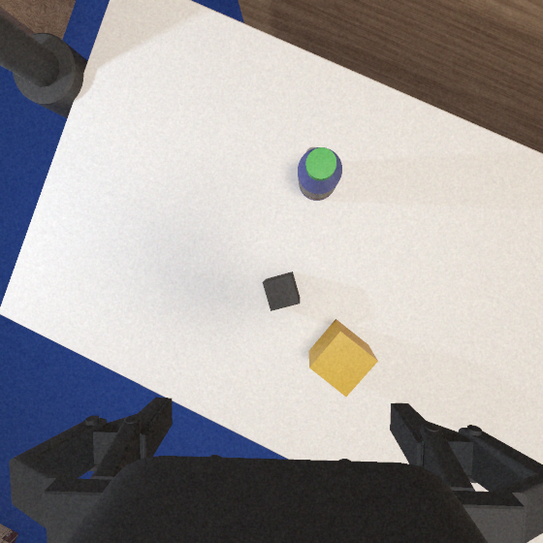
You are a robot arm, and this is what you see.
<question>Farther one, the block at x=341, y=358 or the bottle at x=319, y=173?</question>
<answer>The block</answer>
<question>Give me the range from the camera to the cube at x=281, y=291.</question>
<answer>~42.6 cm</answer>
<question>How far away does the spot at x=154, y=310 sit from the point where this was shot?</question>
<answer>~48.6 cm</answer>
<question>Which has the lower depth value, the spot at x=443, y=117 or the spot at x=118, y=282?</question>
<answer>The spot at x=443, y=117</answer>
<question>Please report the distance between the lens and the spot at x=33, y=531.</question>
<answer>~153.1 cm</answer>
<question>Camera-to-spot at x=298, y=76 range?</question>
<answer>~43.5 cm</answer>
